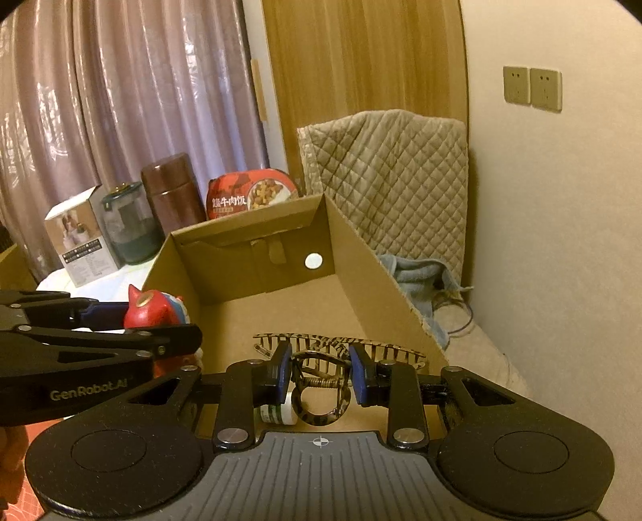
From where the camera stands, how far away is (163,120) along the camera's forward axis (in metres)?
1.10

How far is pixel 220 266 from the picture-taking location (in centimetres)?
38.9

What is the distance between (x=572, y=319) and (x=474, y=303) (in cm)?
38.8

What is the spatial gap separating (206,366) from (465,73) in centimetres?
84.4

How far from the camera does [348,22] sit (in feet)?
1.55

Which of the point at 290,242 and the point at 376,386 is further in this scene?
the point at 290,242

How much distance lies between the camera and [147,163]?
3.956 feet

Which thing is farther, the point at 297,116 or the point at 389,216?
the point at 389,216

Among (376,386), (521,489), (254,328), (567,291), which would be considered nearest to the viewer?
(521,489)

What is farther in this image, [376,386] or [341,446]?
[376,386]

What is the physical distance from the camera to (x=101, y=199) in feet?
1.70

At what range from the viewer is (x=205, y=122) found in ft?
3.77

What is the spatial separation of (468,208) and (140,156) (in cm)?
139.7

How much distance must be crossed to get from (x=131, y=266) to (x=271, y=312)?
38.8 cm

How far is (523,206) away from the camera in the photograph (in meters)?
0.57

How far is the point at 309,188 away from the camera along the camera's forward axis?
0.61 meters

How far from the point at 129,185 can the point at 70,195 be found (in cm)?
112.9

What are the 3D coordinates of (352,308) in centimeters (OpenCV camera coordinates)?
(4.0, 3.8, 37.6)

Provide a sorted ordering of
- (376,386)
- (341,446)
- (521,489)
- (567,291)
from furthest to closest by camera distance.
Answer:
(567,291) > (376,386) > (341,446) > (521,489)

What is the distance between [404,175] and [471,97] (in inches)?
12.35

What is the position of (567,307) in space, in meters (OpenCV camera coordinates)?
(0.541, 0.065, 0.494)

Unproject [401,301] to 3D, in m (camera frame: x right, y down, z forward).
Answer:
(0.055, 0.016, 0.199)

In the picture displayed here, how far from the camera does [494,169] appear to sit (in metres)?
0.63
